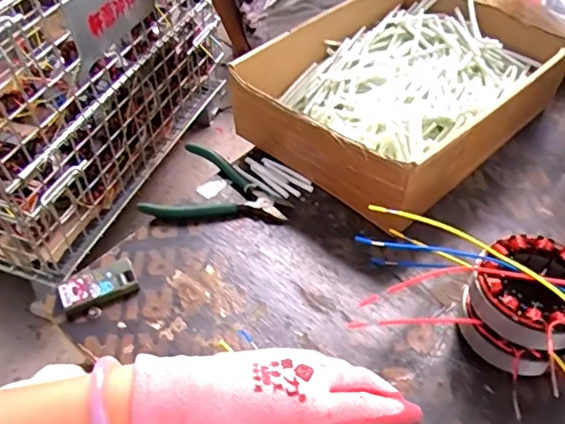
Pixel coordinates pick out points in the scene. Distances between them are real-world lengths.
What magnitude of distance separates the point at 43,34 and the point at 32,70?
26.7 centimetres

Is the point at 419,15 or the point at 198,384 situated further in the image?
the point at 419,15

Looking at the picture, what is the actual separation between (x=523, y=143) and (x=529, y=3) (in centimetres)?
19.3

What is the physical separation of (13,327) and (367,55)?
96.0 centimetres

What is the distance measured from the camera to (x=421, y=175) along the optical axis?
47.4 centimetres

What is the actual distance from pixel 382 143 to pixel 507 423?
27.9 centimetres

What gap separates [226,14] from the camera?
3.740 ft

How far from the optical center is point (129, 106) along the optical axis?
1.141 metres

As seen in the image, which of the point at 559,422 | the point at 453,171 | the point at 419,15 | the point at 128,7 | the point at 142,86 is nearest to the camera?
the point at 559,422

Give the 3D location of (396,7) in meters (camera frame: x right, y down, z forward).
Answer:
(0.147, -0.263, 0.704)

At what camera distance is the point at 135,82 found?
44.61 inches

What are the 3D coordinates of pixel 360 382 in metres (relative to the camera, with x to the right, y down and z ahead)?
(0.051, 0.111, 0.344)

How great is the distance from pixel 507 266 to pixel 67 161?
838 mm

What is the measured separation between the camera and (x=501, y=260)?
0.405 meters

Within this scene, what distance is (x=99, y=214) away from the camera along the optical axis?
114.3 cm

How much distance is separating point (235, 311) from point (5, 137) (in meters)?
0.941

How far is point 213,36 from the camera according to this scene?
4.524 feet

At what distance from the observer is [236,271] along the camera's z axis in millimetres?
488

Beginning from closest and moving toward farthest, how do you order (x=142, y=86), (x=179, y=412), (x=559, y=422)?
1. (x=179, y=412)
2. (x=559, y=422)
3. (x=142, y=86)

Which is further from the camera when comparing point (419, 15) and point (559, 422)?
point (419, 15)

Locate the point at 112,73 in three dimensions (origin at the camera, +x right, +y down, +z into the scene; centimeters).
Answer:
(-33.7, -27.2, 105.1)

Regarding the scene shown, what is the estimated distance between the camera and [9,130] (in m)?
1.163

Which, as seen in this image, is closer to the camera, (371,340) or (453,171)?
(371,340)
